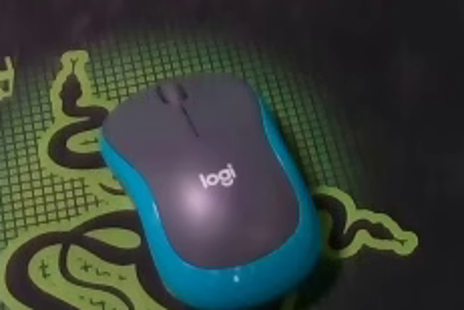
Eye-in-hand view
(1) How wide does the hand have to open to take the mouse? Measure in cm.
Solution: ~5.1 cm.
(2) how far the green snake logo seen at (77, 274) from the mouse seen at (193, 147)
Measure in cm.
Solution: ~5.8 cm.
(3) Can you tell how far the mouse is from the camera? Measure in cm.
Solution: ~37.3 cm.
